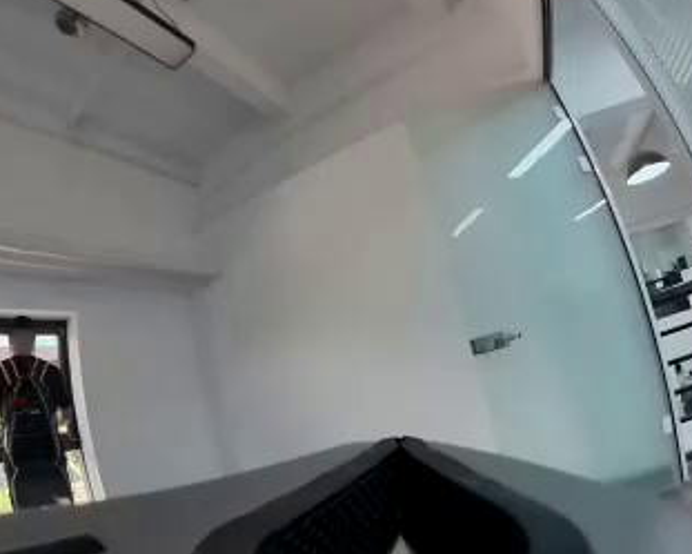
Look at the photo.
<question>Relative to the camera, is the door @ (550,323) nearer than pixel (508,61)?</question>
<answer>yes</answer>
